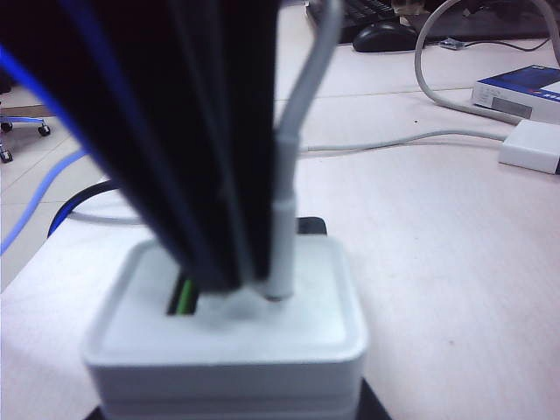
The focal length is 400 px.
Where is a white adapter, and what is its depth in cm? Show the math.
Pixel: (249, 358)
Edges: (91, 327), (365, 327)
Size in the image = 365 - 91 = 274 px
Physical size ≈ 4.6 cm
Distance = focal length · physical size / size in the image = 400 · 4.6 / 274 = 6.7 cm
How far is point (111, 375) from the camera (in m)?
0.064
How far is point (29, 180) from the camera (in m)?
2.173
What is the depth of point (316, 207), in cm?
27.8
